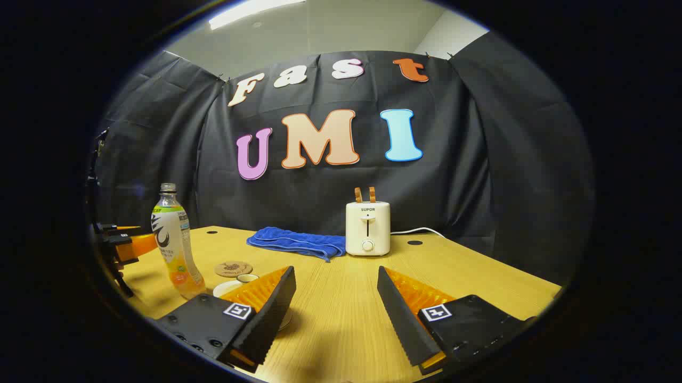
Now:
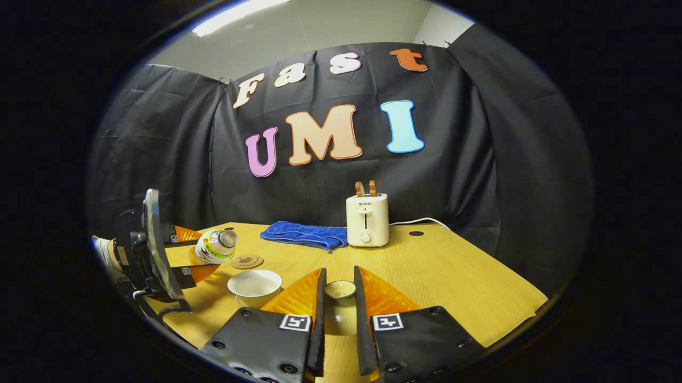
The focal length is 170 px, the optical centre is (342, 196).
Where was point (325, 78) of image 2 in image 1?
[326, 82]
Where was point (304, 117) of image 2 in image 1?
[302, 119]
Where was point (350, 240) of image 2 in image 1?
[349, 249]
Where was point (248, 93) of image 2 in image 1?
[245, 92]
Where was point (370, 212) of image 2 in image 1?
[373, 218]
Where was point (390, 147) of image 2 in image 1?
[388, 154]
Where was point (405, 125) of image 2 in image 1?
[404, 134]
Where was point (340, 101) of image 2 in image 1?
[340, 106]
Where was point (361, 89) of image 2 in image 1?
[362, 95]
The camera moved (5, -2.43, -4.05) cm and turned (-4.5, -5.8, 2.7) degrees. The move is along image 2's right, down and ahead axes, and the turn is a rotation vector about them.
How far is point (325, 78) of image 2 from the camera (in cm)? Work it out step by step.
Match in image 1: (326, 82)
Lens distortion: too large to triangulate
Estimated depth ≈ 84.6 cm
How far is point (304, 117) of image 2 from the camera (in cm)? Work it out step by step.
Match in image 1: (302, 119)
Lens distortion: too large to triangulate
Estimated depth ≈ 85.6 cm
